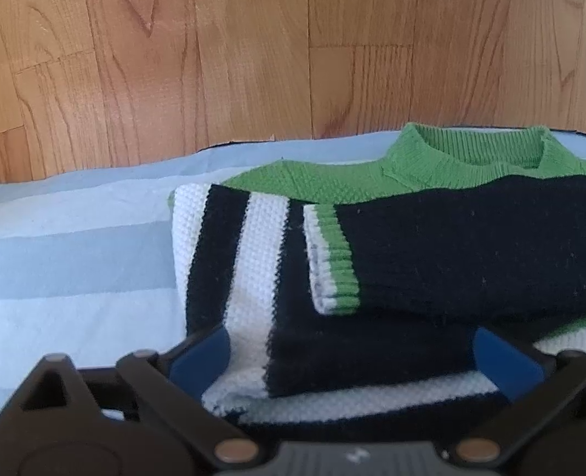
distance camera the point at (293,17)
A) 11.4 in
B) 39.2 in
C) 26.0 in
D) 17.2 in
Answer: A)
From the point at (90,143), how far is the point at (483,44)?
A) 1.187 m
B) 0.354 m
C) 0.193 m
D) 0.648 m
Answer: B)
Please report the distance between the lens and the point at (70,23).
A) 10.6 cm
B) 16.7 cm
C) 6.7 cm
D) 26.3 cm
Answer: D)
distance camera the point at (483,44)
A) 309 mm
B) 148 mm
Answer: A)
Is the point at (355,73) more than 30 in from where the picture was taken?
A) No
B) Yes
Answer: A)
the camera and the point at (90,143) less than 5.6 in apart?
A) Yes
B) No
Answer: B)
